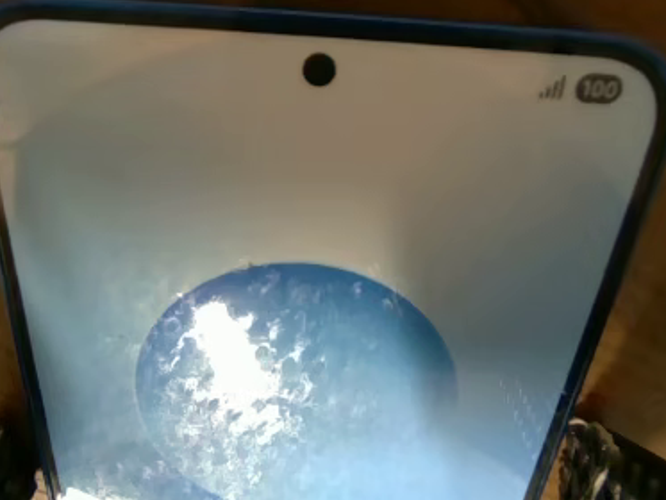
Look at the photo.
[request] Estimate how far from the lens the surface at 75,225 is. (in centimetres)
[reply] Approximately 7.0 centimetres.
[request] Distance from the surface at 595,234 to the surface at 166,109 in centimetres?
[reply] Approximately 5.4 centimetres.
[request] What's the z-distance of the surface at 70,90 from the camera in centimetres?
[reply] Approximately 6.3 centimetres.
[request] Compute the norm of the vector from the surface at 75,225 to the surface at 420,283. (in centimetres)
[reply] Approximately 4.4 centimetres.
